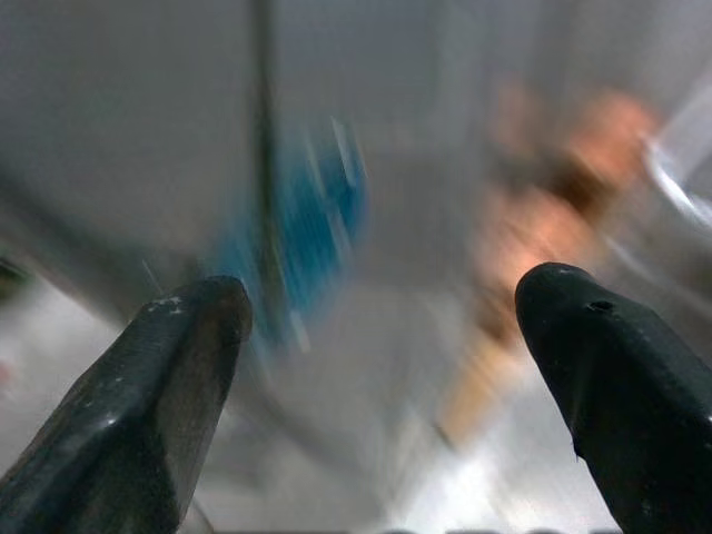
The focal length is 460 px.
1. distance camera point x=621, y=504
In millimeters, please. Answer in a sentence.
Measured from the camera, point x=621, y=504 is 68 mm away.
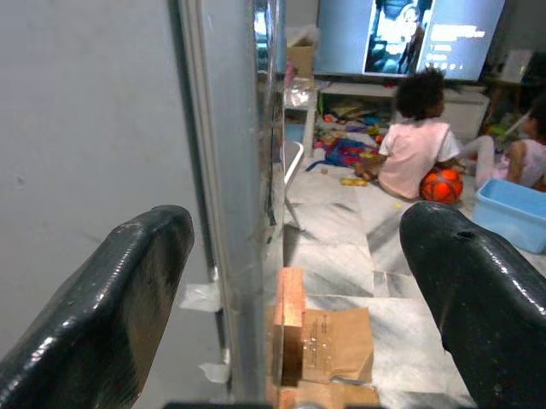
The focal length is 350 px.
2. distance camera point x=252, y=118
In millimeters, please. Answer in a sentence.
Measured from the camera, point x=252, y=118 is 214 mm away.
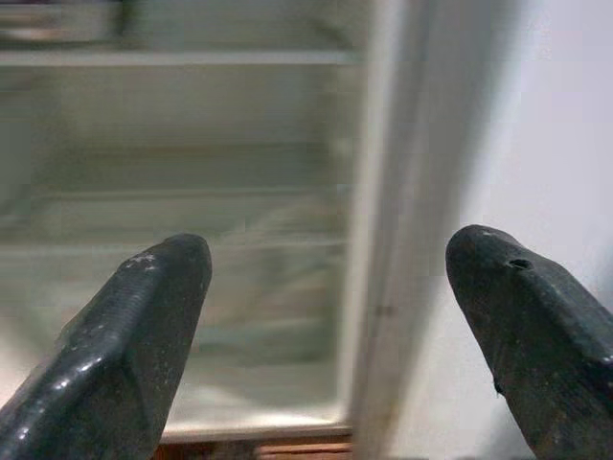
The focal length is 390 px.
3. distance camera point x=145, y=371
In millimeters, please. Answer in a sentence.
Measured from the camera, point x=145, y=371 is 65 mm away.
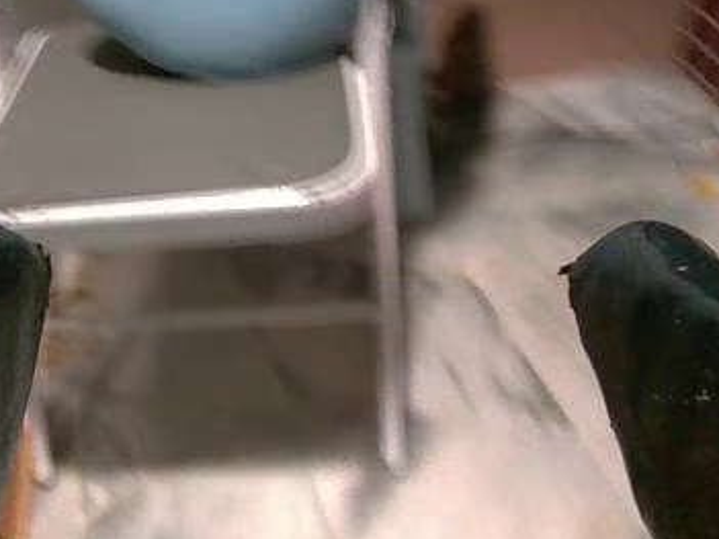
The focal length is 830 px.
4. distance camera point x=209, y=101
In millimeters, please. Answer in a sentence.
Measured from the camera, point x=209, y=101 is 799 mm away.
